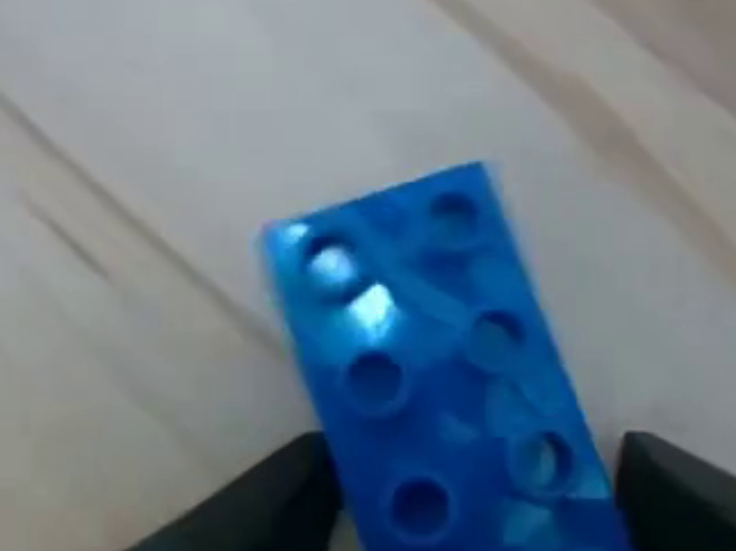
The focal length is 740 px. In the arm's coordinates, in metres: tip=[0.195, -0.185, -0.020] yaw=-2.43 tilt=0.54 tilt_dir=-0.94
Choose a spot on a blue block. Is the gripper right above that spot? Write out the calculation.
Blue block: pixel (450, 440)
Going straight down, the gripper lands at: (475, 468)
Error right in the image: about -0.007 m
Error up in the image: about 0.003 m
Image right, in the arm's axes = (cos(yaw), sin(yaw)) = (cos(-2.43), sin(-2.43)) = (-0.757, -0.653)
Image up, in the arm's axes = (-sin(yaw), cos(yaw)) = (0.653, -0.757)
Move = error right * image right + error up * image up = -0.007 * (-0.757, -0.653) + 0.003 * (0.653, -0.757) = (0.007, 0.002) m
Target = tip + move = (0.195, -0.185) + (0.007, 0.002) = (0.202, -0.183) m
Length of the move = sqrt(0.007^2 + 0.002^2) = 0.007 m
Lined up (within 0.02 m)? 0.007 < 0.02, so yes
